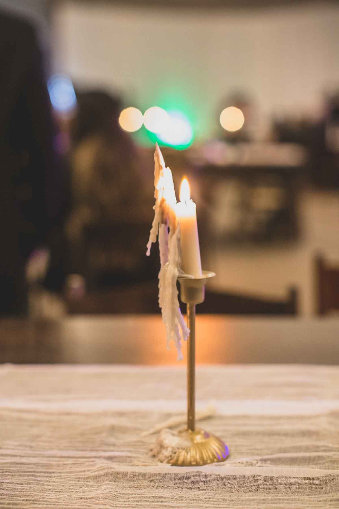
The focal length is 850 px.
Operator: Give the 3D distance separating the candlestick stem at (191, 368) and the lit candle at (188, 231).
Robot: 14cm
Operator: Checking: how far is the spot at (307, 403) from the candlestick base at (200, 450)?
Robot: 22cm
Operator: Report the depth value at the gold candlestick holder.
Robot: 86cm
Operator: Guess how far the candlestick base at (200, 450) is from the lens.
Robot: 84cm
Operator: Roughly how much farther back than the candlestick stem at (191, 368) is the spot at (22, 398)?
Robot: 21cm
